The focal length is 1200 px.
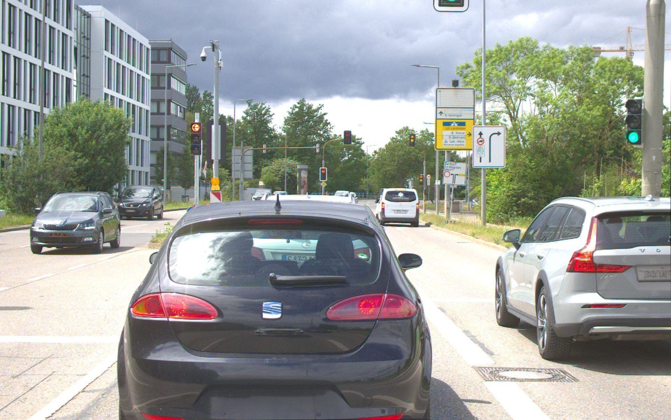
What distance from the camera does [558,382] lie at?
9.75 m

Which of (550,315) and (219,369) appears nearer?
(219,369)

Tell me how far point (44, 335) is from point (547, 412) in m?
6.07

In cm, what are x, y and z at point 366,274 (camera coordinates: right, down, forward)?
(19, 38, 673)

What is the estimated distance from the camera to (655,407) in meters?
8.65

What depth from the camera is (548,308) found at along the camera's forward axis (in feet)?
36.6

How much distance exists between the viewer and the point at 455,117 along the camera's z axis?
221 ft

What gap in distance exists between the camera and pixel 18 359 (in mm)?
10667

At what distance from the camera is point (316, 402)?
6.05m

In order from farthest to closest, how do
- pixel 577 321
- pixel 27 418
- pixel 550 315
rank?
pixel 550 315, pixel 577 321, pixel 27 418

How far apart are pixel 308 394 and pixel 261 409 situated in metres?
0.25

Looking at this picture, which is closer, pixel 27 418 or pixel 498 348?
pixel 27 418

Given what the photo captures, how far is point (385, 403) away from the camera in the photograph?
612cm

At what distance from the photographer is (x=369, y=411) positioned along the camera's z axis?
6013 mm

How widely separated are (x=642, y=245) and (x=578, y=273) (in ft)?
5.70

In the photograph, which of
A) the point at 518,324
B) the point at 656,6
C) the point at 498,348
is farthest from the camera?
the point at 656,6

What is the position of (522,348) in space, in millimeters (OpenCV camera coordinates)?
(1864, 1393, 11754)

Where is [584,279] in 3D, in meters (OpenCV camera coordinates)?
(2.11, 0.61, 10.05)

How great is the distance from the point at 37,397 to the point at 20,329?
4.46 m

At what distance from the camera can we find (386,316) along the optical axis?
6.15 metres

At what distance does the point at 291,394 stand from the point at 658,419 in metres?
3.28

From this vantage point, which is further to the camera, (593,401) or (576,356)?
(576,356)

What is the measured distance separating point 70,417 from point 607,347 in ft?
19.1
